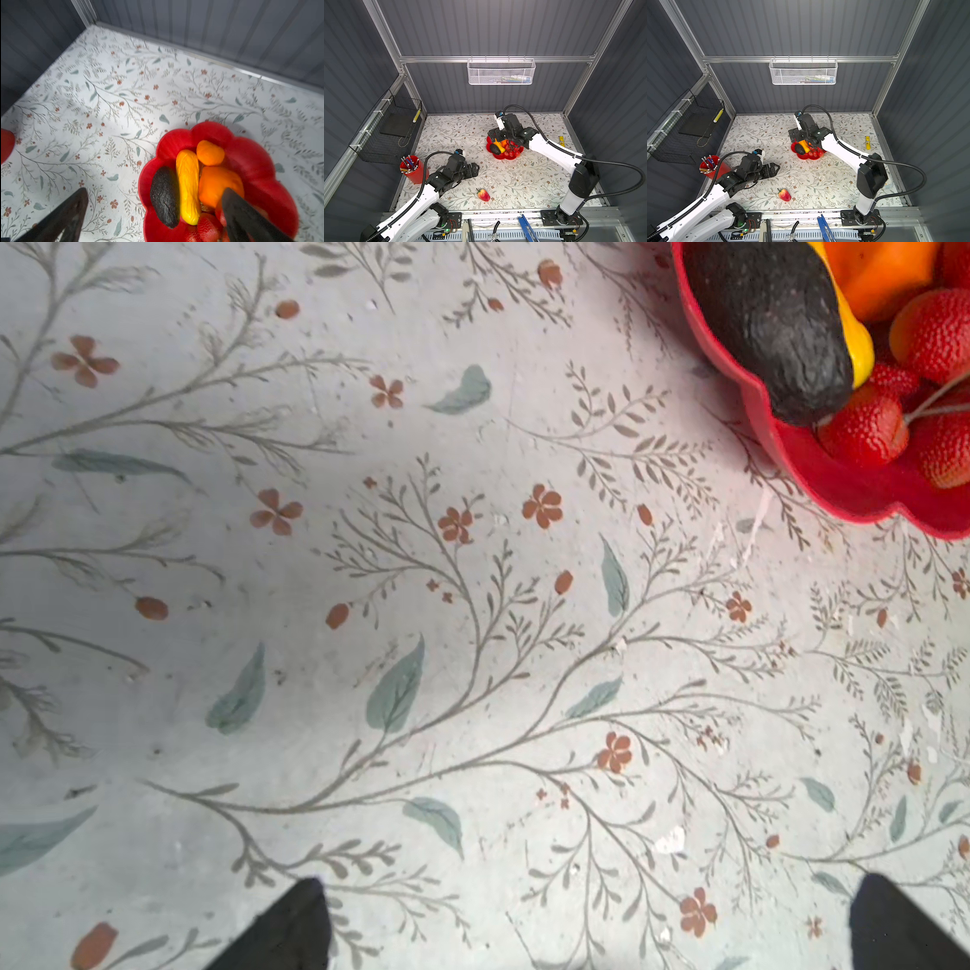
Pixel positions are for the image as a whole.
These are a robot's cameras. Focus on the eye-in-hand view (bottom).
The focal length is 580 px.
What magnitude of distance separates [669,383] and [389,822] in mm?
203

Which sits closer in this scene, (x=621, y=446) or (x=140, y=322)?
(x=140, y=322)

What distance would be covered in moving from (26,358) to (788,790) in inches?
12.25

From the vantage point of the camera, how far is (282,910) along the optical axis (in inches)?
3.62

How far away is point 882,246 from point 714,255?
0.299 feet

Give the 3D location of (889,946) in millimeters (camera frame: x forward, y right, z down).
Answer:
(76, 57, 45)

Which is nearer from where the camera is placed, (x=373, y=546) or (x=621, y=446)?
(x=373, y=546)

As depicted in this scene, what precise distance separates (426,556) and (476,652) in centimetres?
3.7

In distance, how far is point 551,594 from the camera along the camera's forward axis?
0.740 feet

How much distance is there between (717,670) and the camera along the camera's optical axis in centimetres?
24.8

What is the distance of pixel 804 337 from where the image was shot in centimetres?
20.4

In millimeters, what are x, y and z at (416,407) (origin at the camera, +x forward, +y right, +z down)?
(215, -23, -68)

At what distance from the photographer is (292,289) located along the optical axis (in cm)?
20.5

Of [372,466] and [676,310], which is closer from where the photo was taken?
[372,466]

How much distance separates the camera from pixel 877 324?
0.25 m

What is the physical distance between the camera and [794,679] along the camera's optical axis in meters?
0.26

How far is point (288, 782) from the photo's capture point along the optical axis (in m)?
0.20
